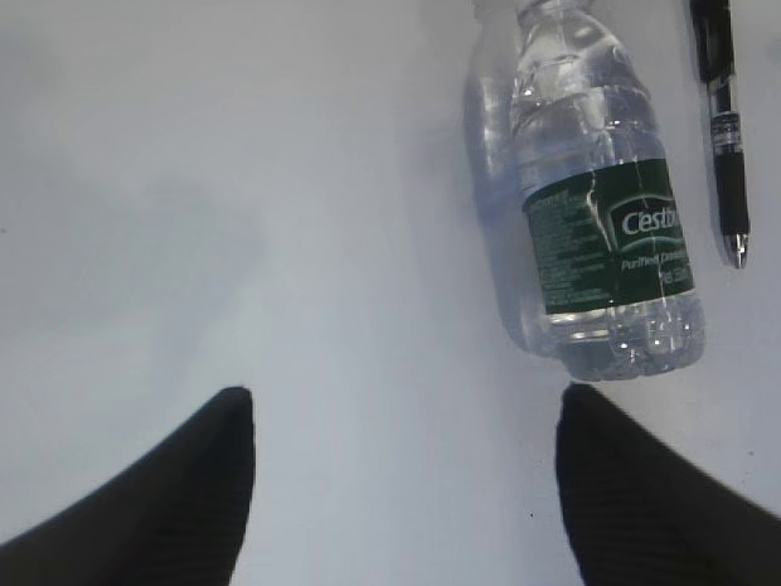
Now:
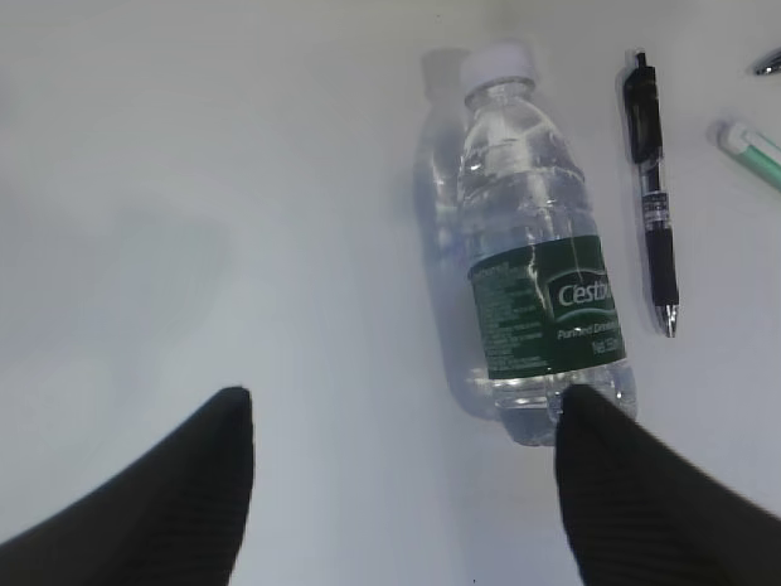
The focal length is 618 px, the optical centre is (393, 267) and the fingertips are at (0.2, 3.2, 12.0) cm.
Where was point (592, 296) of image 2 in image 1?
[659, 224]
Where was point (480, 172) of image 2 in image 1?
[535, 96]
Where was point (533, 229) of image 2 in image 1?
[593, 155]
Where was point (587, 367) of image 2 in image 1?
[652, 299]
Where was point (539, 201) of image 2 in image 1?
[600, 124]
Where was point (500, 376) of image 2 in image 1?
[559, 310]
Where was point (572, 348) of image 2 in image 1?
[637, 279]
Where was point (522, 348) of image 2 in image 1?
[582, 280]
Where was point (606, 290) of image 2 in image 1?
[674, 217]
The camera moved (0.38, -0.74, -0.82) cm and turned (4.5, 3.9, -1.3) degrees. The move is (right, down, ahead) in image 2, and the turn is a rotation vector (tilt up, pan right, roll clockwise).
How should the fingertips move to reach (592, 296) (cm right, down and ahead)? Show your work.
Match in image 1: (659, 224)
Lens distortion: small, but the parallax is too slight for a reliable depth
Depth by eye ≈ 25.7 cm
Right of the camera = (x − centre x) × depth / focal length = (592 − 393) × 25.7 / 618 = 8.3 cm
Down from the camera = (y − centre y) × depth / focal length = (296 − 267) × 25.7 / 618 = 1.2 cm
From the fingertips = (right, down, depth) − fingertips = (8.3, 1.2, 25.7) − (0.2, 3.2, 12.0) = (8.1, -2.0, 13.7) cm
If I closed now, would that point be between the fingertips? no
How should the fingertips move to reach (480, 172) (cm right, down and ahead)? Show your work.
Match in image 1: (535, 96)
Lens distortion: small
Corrected for the turn = (535, 96) rotated by (-4.5, -3.9, 1.3) degrees = (492, 152)
Shift in y = 152 − 172 = -20 px
Pixels from centre = 152 − 267 = -115 px
Depth = (focal length × move down − pixels from centre × move ahead) / shift = (618 × (-0.74) − (-115) × (-0.82)) / (-20) = (-457.32 − 94.3) / (-20) = -551.62 / (-20) = 27.6 cm
Right of the camera = (x − centre x) × depth / focal length = (480 − 393) × 27.6 / 618 = 3.9 cm
Down from the camera = (y − centre y) × depth / focal length = (172 − 267) × 27.6 / 618 = -4.2 cm
From the fingertips = (right, down, depth) − fingertips = (3.9, -4.2, 27.6) − (0.2, 3.2, 12.0) = (3.7, -7.4, 15.6) cm
If I closed now, would that point be between the fingertips? no
